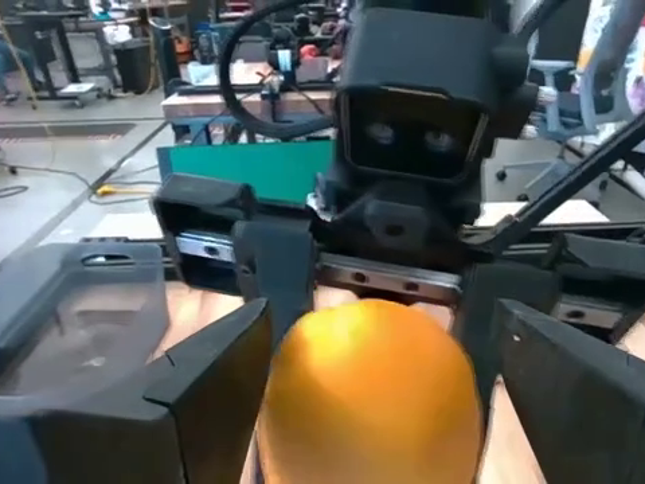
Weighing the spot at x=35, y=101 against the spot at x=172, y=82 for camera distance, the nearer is the spot at x=172, y=82.
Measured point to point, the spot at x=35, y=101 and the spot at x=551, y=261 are 597.6cm apart.
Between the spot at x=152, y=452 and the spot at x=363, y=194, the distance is 11.9cm.
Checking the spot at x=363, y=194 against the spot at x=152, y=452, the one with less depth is the spot at x=152, y=452.
